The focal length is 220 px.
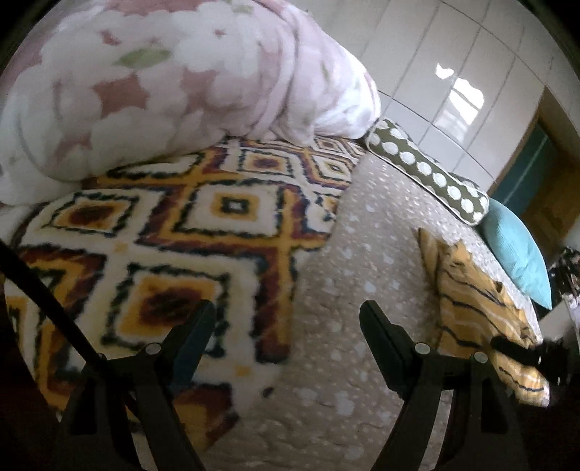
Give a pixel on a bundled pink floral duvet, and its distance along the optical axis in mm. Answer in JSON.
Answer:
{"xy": [174, 79], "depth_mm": 151}

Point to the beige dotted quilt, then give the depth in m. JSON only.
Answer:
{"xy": [366, 283], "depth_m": 0.203}

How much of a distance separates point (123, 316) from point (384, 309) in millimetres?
210

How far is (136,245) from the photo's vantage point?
0.147m

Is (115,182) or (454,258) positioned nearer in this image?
(115,182)

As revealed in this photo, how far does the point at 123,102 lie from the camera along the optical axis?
0.418 feet

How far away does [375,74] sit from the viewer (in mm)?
1466

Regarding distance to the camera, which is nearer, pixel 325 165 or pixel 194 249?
pixel 194 249

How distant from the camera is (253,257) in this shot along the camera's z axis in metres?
0.186

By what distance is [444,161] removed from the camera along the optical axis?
5.358 feet

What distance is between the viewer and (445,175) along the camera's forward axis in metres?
0.464

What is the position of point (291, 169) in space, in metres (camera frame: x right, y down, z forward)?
(0.005, -0.109, 0.315)

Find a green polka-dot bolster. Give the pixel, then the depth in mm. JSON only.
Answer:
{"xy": [427, 173], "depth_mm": 481}

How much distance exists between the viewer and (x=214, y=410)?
0.093 meters

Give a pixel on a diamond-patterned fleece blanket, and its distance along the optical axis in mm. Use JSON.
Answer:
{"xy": [174, 246], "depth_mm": 163}

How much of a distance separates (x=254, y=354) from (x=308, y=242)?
0.400ft

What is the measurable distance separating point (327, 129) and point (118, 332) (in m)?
0.484

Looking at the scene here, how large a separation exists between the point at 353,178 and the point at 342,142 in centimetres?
24.5

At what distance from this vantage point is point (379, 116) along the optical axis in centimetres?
51.2

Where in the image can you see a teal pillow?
[514,260]

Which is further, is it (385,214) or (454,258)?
(385,214)

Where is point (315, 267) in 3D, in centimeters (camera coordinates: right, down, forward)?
(2.4, 2.1, 19.4)
